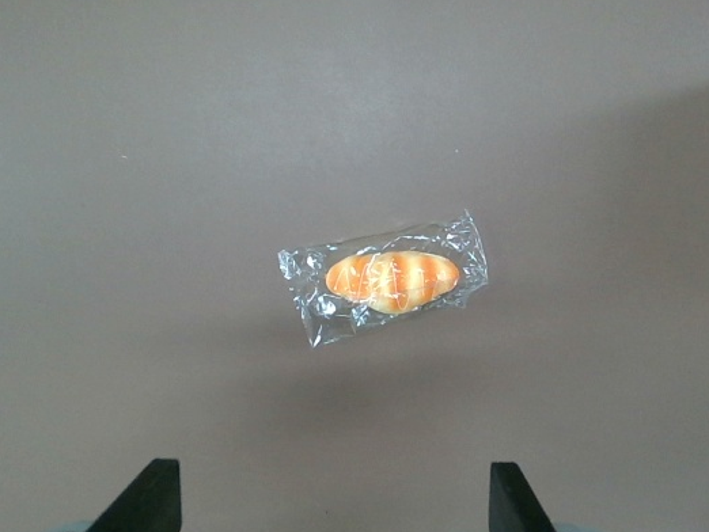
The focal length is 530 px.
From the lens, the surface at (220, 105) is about 52.0 cm away.
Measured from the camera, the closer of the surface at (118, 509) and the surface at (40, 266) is the surface at (118, 509).
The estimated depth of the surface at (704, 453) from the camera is 57.1 cm.
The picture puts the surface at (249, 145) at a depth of 52.6 cm.
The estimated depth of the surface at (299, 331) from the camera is 54.9 cm.
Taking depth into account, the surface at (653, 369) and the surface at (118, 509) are 58.4 cm apart.
